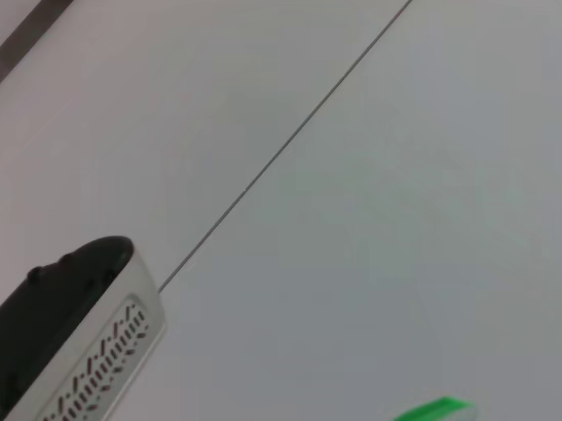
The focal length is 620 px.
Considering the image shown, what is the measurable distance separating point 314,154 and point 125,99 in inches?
9.82

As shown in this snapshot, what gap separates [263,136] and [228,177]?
0.055 metres

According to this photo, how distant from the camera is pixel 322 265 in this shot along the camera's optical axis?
0.557 meters

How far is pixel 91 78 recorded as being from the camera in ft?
2.440

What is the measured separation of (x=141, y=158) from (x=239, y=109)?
0.122 m

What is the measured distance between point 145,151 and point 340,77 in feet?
0.737

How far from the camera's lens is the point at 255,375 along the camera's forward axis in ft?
1.792

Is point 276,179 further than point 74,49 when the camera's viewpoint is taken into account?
No

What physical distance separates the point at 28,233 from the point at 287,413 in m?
0.363

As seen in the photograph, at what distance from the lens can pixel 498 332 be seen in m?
0.481

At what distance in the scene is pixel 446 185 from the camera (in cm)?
53.8

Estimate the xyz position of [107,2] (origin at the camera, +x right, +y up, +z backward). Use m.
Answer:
(-0.215, 0.258, -0.779)

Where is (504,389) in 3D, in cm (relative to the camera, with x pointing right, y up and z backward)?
(16.6, -13.3, -46.5)

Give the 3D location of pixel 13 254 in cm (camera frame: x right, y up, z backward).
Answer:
(-29.4, -4.8, -69.3)

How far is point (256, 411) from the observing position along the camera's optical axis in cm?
53.4

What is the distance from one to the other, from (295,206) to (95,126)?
27.5cm

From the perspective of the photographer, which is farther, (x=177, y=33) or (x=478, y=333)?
(x=177, y=33)

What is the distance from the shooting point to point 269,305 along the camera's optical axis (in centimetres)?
56.4

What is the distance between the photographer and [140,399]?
1.900 feet

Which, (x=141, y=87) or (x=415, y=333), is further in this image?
(x=141, y=87)

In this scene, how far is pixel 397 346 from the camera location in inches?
20.03
